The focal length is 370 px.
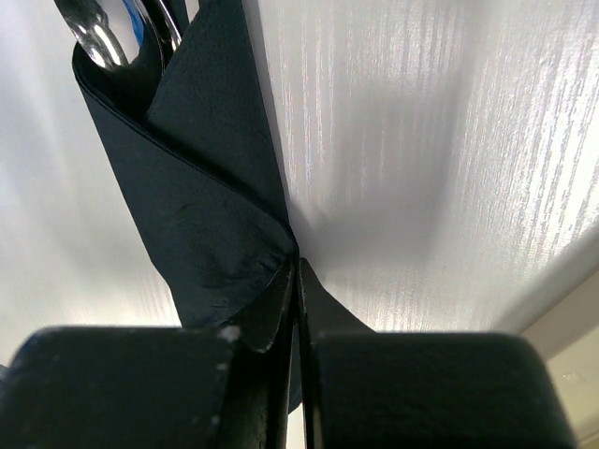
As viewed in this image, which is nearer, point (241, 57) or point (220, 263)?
point (241, 57)

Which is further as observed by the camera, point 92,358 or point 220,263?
point 220,263

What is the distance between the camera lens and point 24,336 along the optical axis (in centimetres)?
29.6

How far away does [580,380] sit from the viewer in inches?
4.96

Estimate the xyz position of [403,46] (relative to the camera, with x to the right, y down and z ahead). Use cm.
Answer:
(2.9, -5.1, 10.4)

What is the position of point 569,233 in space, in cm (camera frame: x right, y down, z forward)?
(8.1, 0.3, 10.9)

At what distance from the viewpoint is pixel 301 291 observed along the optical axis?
0.362 feet

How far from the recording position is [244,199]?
138 millimetres

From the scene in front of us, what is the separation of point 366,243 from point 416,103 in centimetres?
5.3

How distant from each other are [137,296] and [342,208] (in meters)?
0.140

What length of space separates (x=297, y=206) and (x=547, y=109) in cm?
8.4

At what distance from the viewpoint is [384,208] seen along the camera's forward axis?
12.9 cm

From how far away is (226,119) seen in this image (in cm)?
12.5

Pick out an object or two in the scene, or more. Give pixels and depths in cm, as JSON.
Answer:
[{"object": "black paper napkin", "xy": [201, 186], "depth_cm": 14.1}, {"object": "utensils", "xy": [105, 36], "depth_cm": 12.3}]

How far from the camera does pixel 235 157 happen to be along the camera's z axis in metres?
0.132

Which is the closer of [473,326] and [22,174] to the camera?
[473,326]

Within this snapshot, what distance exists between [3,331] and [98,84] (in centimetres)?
29.1

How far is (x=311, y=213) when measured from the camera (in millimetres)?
141
